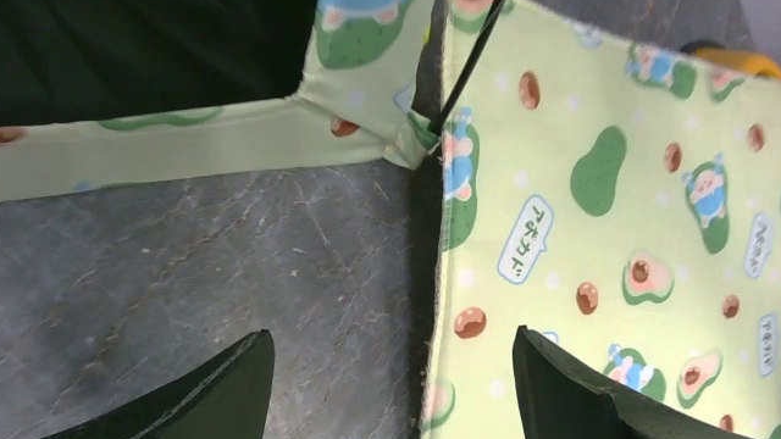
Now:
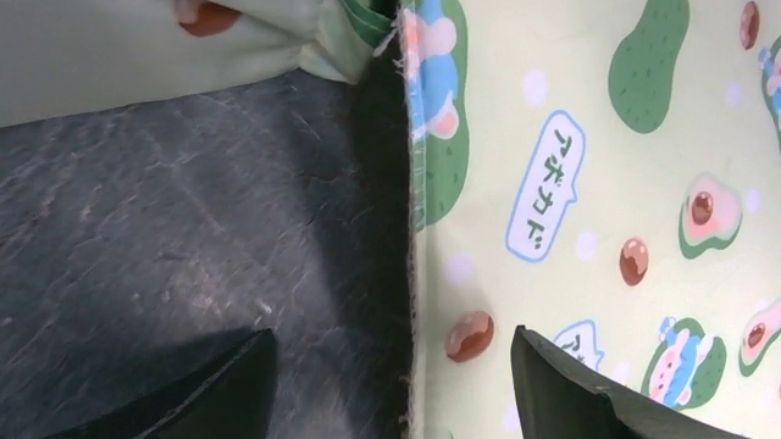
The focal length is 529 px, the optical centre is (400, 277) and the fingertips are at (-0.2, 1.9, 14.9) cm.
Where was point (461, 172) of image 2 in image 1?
[471, 222]
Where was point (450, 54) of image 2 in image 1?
[469, 156]
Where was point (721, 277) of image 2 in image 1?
[658, 323]
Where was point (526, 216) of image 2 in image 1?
[511, 255]
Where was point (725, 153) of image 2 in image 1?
[657, 237]
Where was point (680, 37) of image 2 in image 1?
[620, 160]
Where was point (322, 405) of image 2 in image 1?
[372, 359]
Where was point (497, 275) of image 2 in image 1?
[491, 288]
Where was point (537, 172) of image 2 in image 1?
[520, 229]
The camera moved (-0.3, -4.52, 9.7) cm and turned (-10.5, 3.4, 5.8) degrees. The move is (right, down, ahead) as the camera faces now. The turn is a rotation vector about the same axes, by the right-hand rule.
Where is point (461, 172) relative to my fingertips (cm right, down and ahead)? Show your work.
Match in image 1: (471, 222)
Lens distortion: small
With the camera's turn undone = (471, 222) rotated by (10.5, -3.4, -5.8) degrees = (430, 116)
Parallax in y = 116 - 172 = -56 px
Pixels from centre = 116 - 277 = -161 px
Depth = (focal length · move down - pixels from centre · move ahead) / parallax = (529 · (-4.52) - (-161) · 9.7) / (-56) = (-2391.08 - (-1561.7)) / (-56) = -829.38 / (-56) = 14.8 cm
Right of the camera = (x - centre x) · depth / focal length = (461 - 400) · 14.8 / 529 = 1.7 cm
Down from the camera = (y - centre y) · depth / focal length = (172 - 277) · 14.8 / 529 = -2.9 cm
From the fingertips = (right, down, depth) - fingertips = (1.7, -2.9, 14.8) - (-0.2, 1.9, 14.9) = (1.9, -4.8, -0.1) cm
Is that point where the fingertips would close? no
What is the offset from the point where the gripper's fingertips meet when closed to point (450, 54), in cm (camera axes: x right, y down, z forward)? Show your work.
Match in image 1: (469, 156)
Lens distortion: small
With the camera's turn undone = (469, 156) rotated by (10.5, -3.4, -5.8) degrees = (422, 44)
Parallax in x = 422 - 450 = -28 px
Pixels from centre = 422 - 400 = 22 px
Depth = (focal length · move right - pixels from centre · move ahead) / parallax = (529 · (-0.3) - 22 · 9.7) / (-28) = (-158.7 - 213.4) / (-28) = -372.1 / (-28) = 13.3 cm
Right of the camera = (x - centre x) · depth / focal length = (450 - 400) · 13.3 / 529 = 1.3 cm
Down from the camera = (y - centre y) · depth / focal length = (54 - 277) · 13.3 / 529 = -5.6 cm
From the fingertips = (right, down, depth) - fingertips = (1.3, -5.6, 13.3) - (-0.2, 1.9, 14.9) = (1.5, -7.5, -1.6) cm
Is that point where the fingertips would close? no
